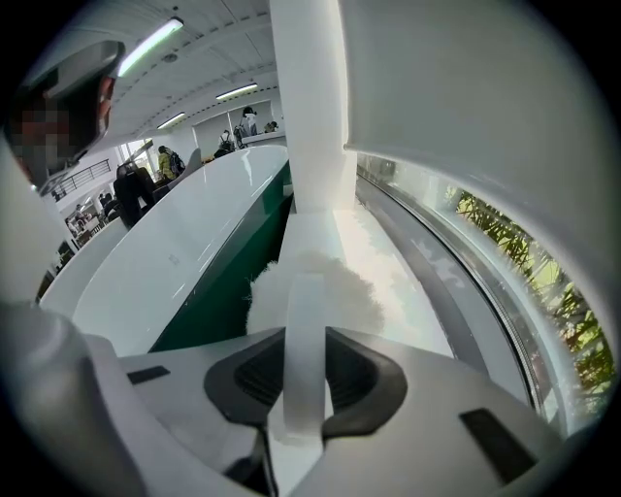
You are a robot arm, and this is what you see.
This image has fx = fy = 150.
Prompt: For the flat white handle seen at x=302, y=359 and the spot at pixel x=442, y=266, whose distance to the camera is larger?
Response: spot at pixel x=442, y=266

